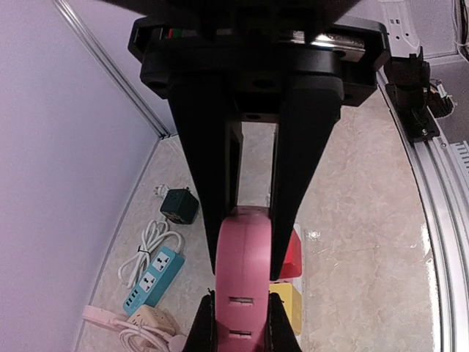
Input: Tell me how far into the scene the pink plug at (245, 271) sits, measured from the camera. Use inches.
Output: 2.8 in, roughly.
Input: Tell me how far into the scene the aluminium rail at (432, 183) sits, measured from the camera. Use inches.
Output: 13.5 in, roughly.
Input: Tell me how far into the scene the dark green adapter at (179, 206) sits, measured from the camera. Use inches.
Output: 20.4 in, roughly.
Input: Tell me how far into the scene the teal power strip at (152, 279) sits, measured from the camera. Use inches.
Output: 17.8 in, roughly.
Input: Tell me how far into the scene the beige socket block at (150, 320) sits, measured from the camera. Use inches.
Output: 14.3 in, roughly.
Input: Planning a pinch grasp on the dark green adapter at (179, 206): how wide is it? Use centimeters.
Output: I'd put it at 7.6 cm.
